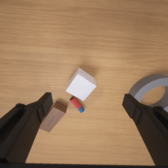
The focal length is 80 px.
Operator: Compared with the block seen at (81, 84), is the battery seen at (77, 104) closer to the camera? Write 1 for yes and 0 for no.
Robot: 0
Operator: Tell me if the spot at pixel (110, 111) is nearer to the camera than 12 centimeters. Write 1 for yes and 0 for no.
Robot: 0
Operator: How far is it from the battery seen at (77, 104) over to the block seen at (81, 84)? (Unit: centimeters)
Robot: 7.8 centimeters
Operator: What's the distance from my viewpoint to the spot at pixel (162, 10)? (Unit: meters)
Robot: 0.139 meters
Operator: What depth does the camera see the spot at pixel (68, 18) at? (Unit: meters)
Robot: 0.144 meters
